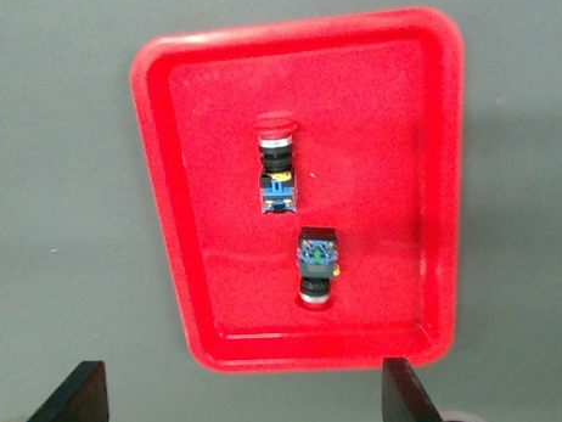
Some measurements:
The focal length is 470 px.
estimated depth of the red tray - 39.7 cm.
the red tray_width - 26.7 cm.
